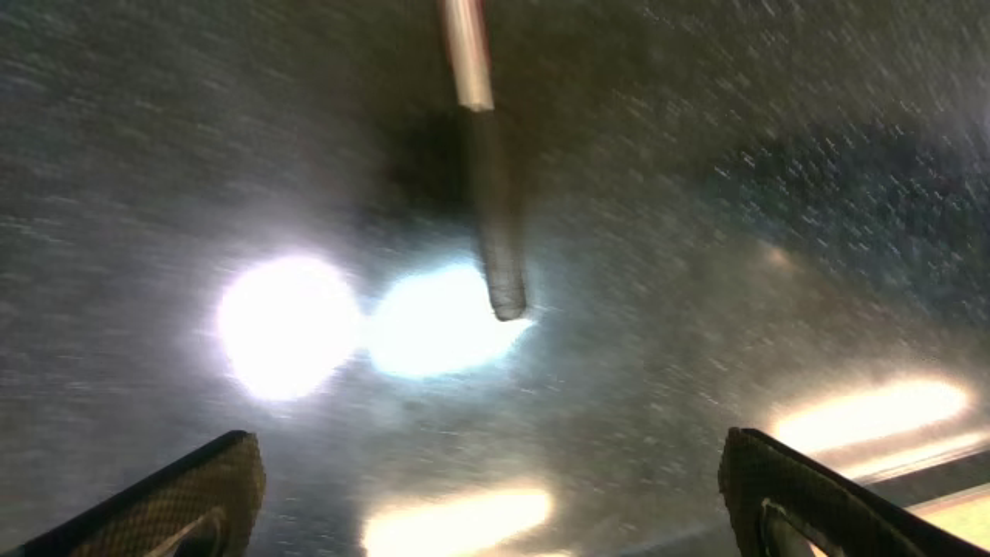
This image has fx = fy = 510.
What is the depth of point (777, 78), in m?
0.196
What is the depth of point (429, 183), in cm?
18.8
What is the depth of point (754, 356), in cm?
22.6
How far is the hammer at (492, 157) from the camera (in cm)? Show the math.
Real size ≈ 1.4 cm
Opposite edges: (468, 161), (506, 155)
Size in pixels = √((506 − 468)² + (161 − 155)²) = 38 px
Distance = focal length × real size / size in pixels = 510 × 1.4 / 38 = 18.8 cm
